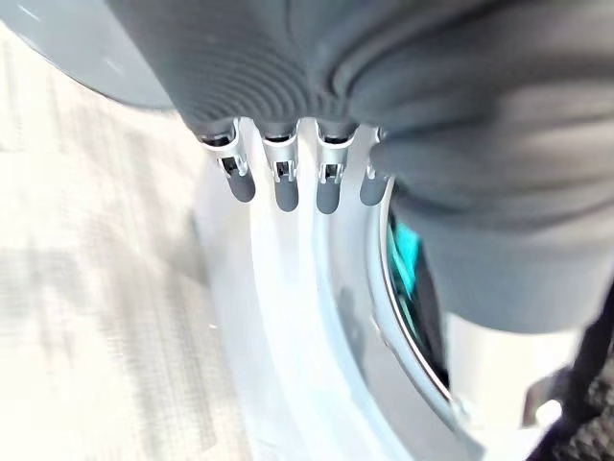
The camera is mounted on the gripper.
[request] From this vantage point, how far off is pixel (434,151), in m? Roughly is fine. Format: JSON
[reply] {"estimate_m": 0.05}
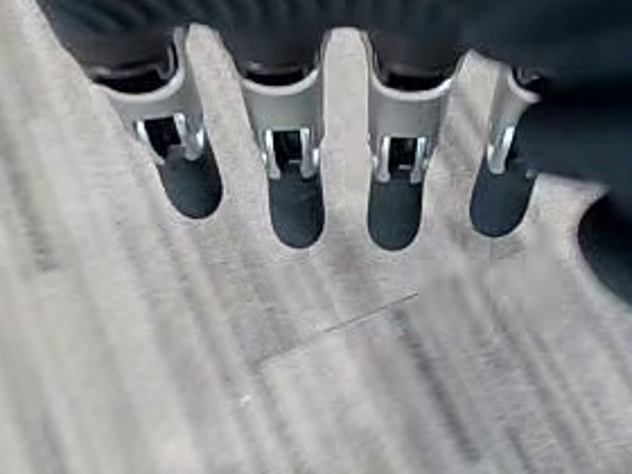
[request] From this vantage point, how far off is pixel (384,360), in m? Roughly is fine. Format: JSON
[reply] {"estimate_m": 0.48}
